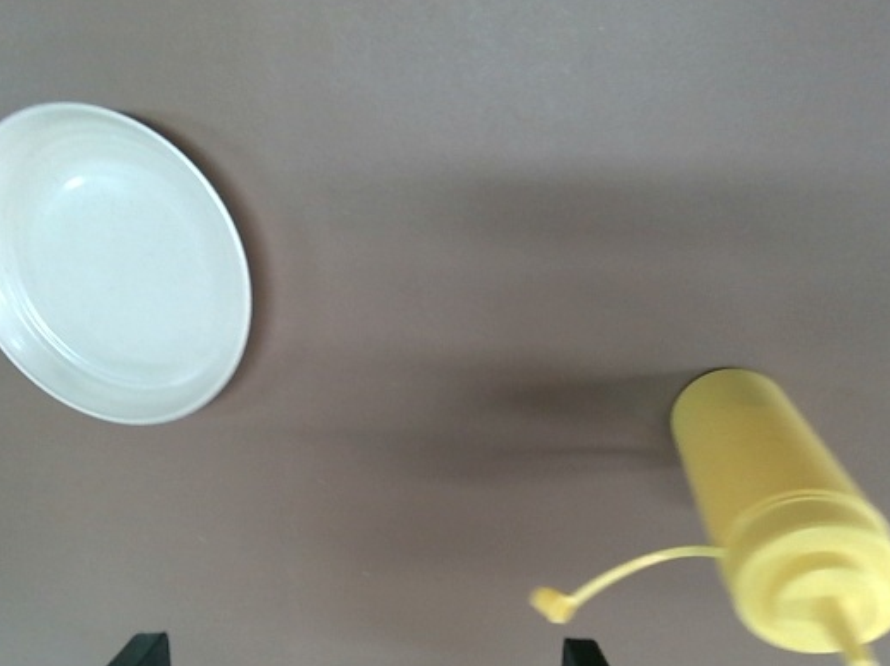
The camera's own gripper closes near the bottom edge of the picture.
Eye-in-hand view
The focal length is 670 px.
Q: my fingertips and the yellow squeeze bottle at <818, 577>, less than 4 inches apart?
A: Nope
